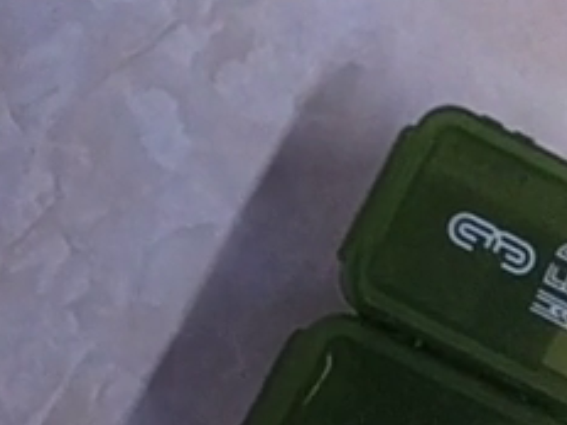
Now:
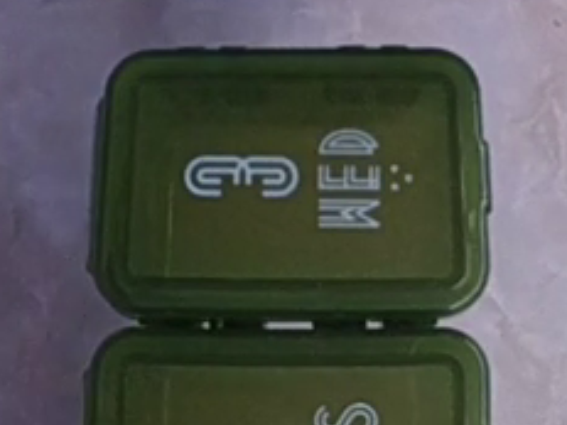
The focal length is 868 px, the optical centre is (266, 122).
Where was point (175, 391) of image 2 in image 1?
moved
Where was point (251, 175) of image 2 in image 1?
moved
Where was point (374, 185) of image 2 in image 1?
moved
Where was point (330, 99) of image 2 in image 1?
moved
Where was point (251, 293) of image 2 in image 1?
moved
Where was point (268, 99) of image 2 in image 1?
moved
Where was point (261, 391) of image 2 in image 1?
moved
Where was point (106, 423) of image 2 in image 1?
on the gripper
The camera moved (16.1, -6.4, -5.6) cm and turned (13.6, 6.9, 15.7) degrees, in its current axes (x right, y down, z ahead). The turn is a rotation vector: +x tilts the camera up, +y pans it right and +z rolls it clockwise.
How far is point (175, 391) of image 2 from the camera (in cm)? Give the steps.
In image 1: it moved, so can't triangulate
Depth by eye ≈ 8.2 cm
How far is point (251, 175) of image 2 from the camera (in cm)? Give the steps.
In image 1: it moved, so can't triangulate
Depth by eye ≈ 8.8 cm
